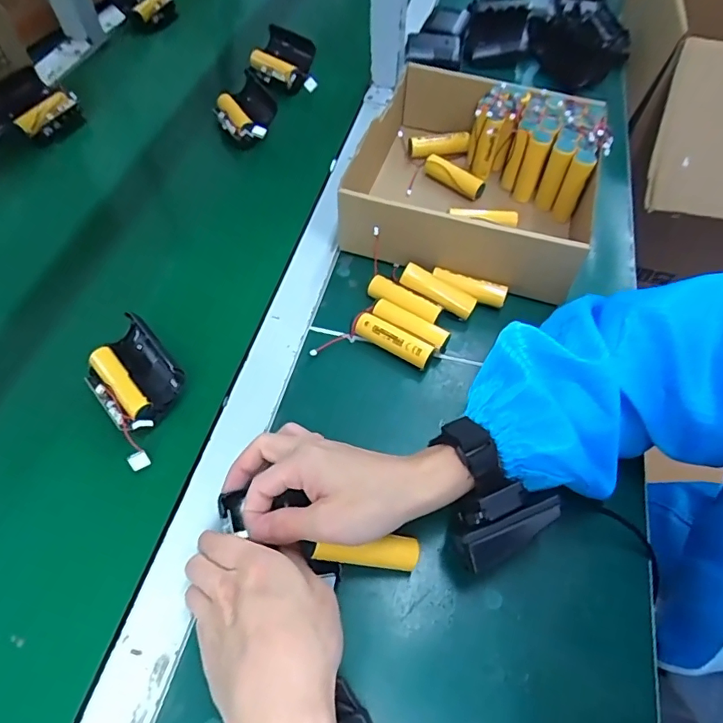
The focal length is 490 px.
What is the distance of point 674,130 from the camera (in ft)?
1.827

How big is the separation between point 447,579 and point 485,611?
0.102 feet

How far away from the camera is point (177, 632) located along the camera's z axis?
0.313m

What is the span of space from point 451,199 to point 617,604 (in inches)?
16.35

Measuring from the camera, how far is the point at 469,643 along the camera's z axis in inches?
12.52

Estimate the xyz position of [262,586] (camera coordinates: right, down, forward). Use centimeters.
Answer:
(-5.4, 12.3, 26.5)

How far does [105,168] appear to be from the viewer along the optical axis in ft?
2.766

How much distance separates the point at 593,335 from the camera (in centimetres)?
34.0

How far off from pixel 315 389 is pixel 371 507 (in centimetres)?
15.2

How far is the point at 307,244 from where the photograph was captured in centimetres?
51.0

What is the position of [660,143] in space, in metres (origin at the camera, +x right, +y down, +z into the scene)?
(0.340, -0.247, 0.560)

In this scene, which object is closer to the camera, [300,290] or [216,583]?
[216,583]

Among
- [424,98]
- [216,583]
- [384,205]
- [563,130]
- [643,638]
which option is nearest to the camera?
[216,583]

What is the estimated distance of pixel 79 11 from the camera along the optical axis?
2.322 feet

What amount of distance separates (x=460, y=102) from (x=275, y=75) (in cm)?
25.9

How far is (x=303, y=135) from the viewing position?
2.168ft

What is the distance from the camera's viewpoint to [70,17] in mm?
711

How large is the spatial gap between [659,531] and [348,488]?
32.8 cm

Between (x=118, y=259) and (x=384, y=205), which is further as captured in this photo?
(x=118, y=259)

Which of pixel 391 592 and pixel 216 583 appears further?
pixel 391 592

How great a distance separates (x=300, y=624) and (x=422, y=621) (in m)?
0.113

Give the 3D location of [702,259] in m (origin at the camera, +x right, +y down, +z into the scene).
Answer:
(0.545, -0.162, 0.777)

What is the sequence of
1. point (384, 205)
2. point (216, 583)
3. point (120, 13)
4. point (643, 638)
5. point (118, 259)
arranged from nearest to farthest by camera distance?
point (216, 583) → point (643, 638) → point (384, 205) → point (120, 13) → point (118, 259)
